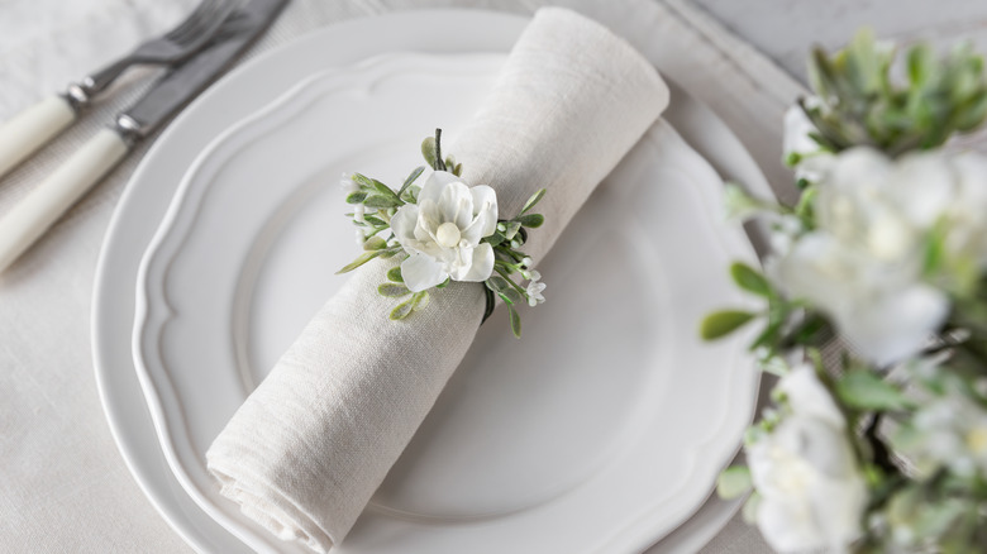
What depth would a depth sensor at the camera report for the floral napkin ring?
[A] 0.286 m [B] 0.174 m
[A]
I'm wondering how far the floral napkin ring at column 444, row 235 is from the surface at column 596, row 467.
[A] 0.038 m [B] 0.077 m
[B]
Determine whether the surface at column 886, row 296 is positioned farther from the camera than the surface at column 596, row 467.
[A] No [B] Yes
[A]
